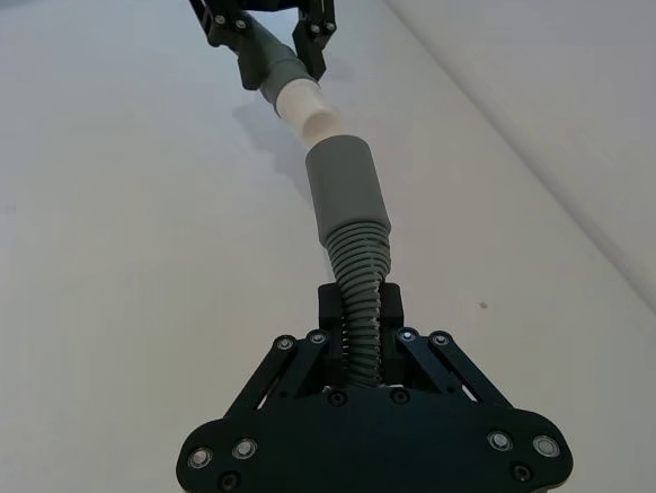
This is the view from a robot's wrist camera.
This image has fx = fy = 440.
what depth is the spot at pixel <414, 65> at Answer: 549 millimeters
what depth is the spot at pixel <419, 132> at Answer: 450 millimeters
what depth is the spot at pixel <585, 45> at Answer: 400 millimeters
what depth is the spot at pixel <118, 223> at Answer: 301 millimeters
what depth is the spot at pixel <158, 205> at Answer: 316 millimeters
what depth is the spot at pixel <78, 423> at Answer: 218 millimeters
